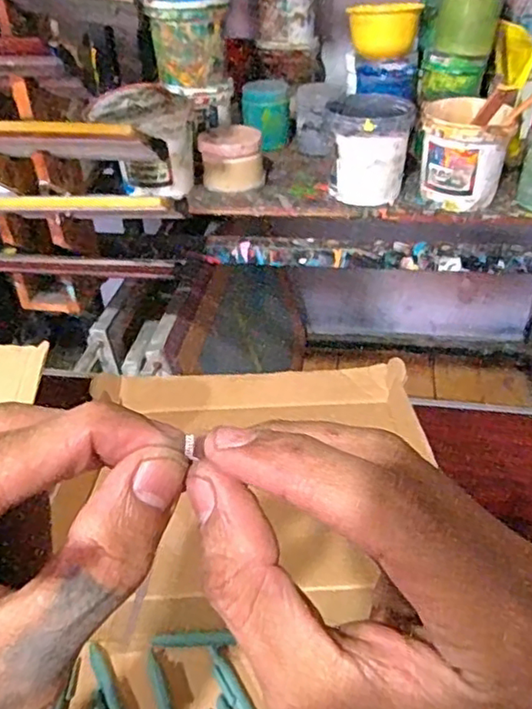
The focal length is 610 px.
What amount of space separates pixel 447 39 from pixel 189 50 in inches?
14.80

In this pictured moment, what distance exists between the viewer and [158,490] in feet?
0.517

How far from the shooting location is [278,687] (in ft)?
0.500

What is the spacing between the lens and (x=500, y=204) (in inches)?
33.41

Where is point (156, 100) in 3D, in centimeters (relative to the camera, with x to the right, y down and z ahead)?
(-15.4, -35.8, 84.6)

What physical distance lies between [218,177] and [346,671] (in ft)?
2.689

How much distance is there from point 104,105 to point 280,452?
32.14 inches

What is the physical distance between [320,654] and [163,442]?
65mm

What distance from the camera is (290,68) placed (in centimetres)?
116.0

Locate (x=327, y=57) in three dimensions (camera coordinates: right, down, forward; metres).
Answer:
(0.126, -0.615, 1.234)

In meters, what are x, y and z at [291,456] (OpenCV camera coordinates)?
(0.006, 0.024, 0.145)

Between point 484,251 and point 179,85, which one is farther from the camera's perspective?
point 179,85

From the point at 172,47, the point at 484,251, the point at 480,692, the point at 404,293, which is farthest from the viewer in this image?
the point at 404,293

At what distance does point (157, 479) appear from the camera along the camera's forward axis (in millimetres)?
157

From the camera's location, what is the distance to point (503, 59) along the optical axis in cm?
88.1

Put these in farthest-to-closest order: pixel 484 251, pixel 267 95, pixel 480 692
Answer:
pixel 267 95, pixel 484 251, pixel 480 692

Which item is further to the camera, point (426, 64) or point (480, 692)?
point (426, 64)

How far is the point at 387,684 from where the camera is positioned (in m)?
0.150

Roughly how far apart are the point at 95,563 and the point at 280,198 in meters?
0.807

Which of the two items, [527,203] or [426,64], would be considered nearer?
[527,203]

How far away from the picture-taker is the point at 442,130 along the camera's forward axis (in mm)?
782

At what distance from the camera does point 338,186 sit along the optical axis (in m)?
0.857
